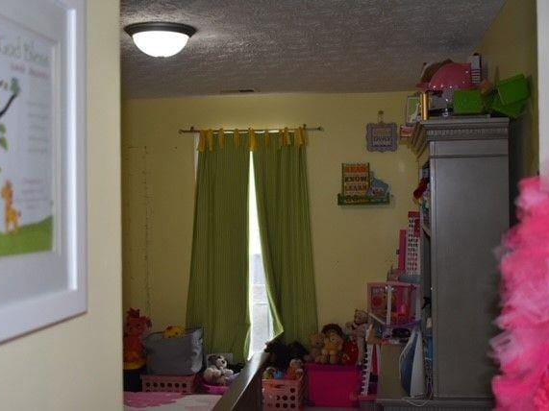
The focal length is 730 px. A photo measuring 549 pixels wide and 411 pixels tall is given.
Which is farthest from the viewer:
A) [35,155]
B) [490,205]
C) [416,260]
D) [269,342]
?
[269,342]

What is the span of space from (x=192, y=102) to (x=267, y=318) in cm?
171

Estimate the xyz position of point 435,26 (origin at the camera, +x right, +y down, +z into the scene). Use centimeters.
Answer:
(76, -85, 347)

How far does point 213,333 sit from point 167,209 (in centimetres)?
100

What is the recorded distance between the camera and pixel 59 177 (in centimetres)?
114

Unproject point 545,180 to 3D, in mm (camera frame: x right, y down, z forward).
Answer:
(340, -32, 913)

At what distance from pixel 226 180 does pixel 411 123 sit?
7.09 feet

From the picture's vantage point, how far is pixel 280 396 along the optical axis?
188 inches

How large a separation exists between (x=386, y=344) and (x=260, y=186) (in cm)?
179

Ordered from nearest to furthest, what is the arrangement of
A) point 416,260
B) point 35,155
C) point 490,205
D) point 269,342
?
point 35,155 → point 490,205 → point 416,260 → point 269,342

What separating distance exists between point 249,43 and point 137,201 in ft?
7.13

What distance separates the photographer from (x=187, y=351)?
5.03 m

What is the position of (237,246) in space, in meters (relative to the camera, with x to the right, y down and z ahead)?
(-0.27, 0.30, 5.38)

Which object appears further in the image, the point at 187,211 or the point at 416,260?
the point at 187,211

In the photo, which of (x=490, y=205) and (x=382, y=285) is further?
(x=382, y=285)

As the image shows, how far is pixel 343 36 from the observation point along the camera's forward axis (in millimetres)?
3621

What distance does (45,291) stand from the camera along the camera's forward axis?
3.60 ft

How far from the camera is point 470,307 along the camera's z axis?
2.89 metres

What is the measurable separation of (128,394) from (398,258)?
2.65 m

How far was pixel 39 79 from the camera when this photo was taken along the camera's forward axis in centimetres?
108

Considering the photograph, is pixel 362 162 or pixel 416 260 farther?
pixel 362 162

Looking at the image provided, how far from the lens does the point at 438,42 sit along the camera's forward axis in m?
3.82

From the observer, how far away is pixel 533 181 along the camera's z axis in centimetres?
99
